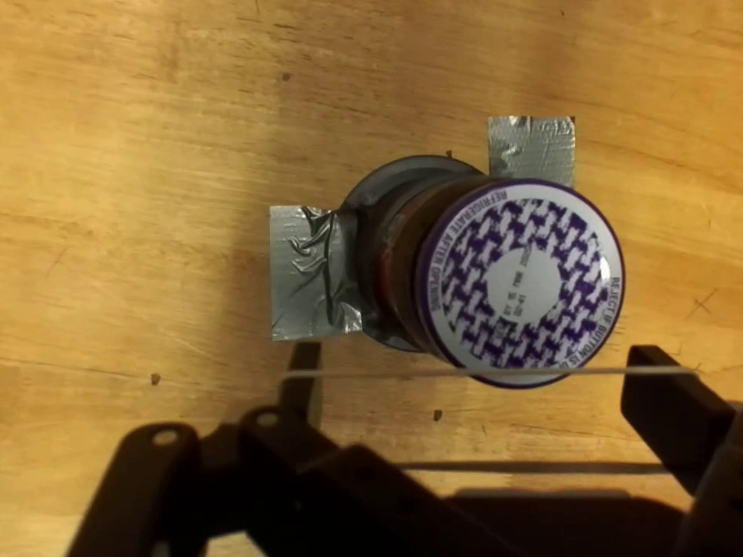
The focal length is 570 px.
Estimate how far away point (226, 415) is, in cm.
31.0
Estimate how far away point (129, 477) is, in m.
0.094
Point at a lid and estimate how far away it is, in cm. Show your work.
Location: (518, 285)
Endpoints: (416, 274), (623, 274)
Apparent size = 623 - 416 = 207 px
Physical size ≈ 6.5 cm
Depth = focal length * physical size / apparent size = 570 * 6.5 / 207 = 17.9 cm
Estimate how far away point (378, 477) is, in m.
0.088
